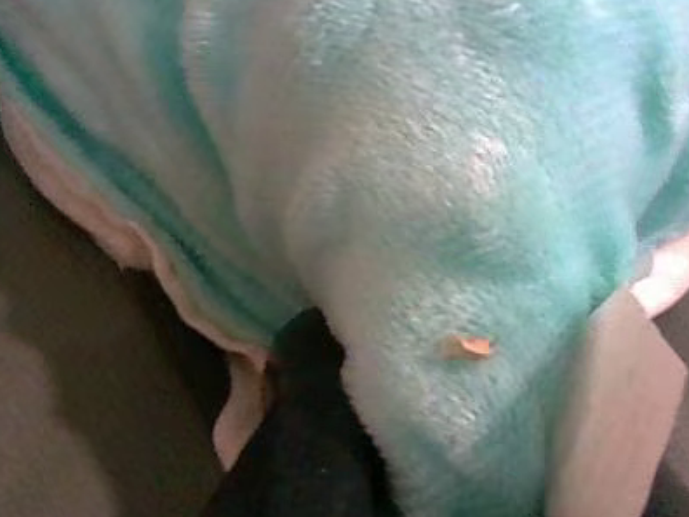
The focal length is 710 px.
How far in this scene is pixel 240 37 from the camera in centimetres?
7.4

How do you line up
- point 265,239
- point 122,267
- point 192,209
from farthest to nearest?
point 122,267
point 192,209
point 265,239

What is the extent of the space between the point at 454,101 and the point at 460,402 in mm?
27

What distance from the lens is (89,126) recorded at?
0.115 metres

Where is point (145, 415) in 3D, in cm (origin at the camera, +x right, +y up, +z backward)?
(-3.1, -2.4, -10.8)

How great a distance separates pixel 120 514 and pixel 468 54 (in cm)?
7.7

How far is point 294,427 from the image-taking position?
63 millimetres

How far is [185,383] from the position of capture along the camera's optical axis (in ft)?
0.370

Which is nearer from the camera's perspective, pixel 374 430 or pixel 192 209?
pixel 374 430

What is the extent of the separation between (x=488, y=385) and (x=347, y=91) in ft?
0.099

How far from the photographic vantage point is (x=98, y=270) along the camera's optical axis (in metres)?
0.126

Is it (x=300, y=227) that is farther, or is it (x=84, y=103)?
(x=84, y=103)

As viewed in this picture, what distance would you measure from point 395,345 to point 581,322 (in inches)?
0.75

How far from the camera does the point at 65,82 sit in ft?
0.371

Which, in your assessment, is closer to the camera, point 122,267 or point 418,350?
point 418,350

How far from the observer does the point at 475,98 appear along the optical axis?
0.064m

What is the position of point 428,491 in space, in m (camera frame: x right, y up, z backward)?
(0.008, -0.021, -0.062)

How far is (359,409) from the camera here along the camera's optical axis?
0.064 meters

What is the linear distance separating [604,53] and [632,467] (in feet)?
0.133

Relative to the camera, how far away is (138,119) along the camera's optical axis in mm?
101

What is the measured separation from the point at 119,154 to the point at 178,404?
41 mm

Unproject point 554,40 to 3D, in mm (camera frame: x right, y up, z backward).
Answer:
(20, 21, -67)

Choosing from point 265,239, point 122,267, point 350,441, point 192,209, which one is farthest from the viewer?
point 122,267
